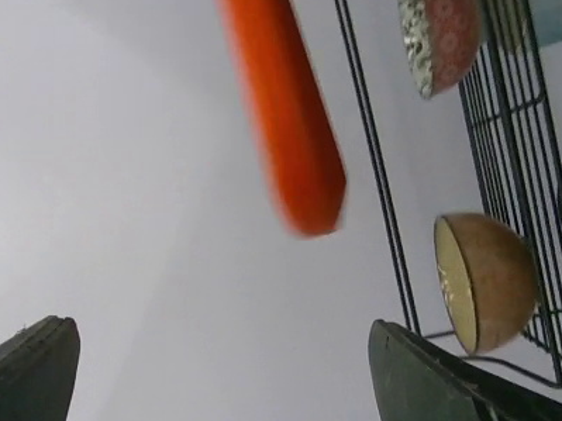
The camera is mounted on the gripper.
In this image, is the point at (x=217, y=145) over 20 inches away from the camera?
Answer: Yep.
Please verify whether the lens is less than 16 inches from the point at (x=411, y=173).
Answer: Nope.
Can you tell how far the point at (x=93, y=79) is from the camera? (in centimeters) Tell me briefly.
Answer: The camera sees the point at (x=93, y=79) at a depth of 71.1 centimeters.
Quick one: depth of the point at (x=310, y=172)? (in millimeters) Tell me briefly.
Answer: The point at (x=310, y=172) has a depth from the camera of 148 millimeters.
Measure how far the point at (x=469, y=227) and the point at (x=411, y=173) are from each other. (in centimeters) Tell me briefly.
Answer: Going straight from the point at (x=469, y=227) to the point at (x=411, y=173) covers 23.0 centimeters.
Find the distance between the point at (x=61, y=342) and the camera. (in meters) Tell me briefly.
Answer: Looking through the camera, the point at (x=61, y=342) is about 0.125 meters away.
